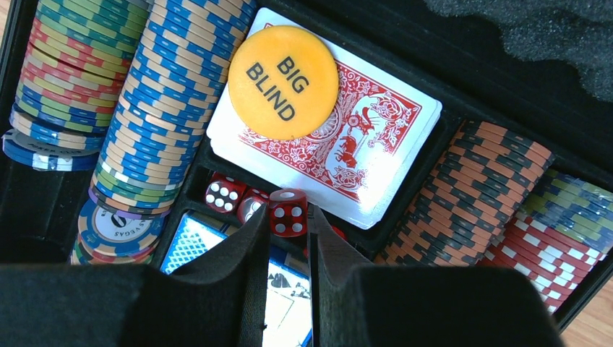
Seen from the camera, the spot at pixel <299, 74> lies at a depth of 13 cm.
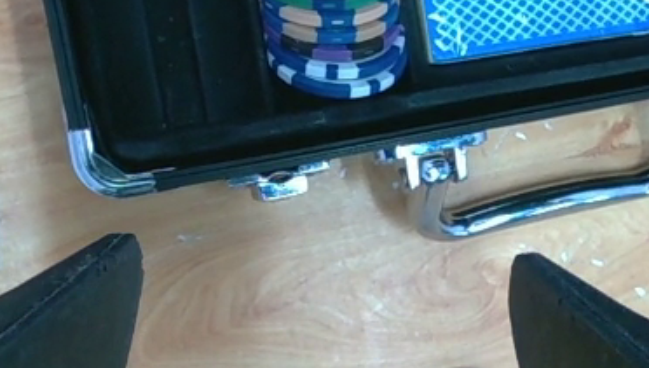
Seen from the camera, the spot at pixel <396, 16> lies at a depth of 21 cm.
